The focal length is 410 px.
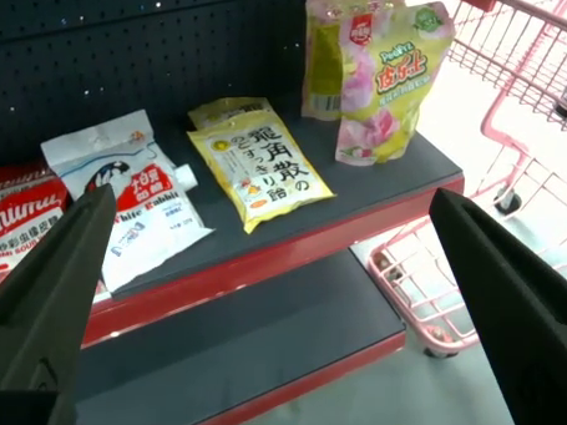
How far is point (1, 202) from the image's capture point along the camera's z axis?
449 mm

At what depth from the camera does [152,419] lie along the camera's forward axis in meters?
0.714

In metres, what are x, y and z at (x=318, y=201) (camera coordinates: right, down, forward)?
(0.044, -0.014, 0.550)

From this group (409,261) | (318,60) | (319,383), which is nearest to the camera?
(318,60)

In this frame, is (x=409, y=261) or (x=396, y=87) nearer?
(x=396, y=87)

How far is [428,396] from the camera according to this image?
0.898 meters

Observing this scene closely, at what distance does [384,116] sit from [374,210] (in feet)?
0.413

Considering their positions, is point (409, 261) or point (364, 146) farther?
point (409, 261)

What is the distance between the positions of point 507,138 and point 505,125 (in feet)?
0.183

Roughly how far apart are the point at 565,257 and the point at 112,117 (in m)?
1.265

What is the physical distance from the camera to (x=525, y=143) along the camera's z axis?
1.162 metres

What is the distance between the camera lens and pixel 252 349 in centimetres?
81.9

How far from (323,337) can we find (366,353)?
95 millimetres

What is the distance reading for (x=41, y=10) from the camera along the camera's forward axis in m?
0.461

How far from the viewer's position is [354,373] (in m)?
0.903

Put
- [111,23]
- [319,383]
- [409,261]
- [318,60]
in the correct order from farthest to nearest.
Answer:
[409,261] > [319,383] > [318,60] > [111,23]

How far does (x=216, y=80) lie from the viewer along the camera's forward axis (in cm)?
64.7

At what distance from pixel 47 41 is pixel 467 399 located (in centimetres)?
101.4

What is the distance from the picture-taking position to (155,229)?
1.539ft

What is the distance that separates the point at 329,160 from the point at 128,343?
541mm

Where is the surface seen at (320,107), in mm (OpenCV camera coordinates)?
(56, -166, 662)

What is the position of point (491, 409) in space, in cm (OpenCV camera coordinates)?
(43.4, 41.6, 89.8)
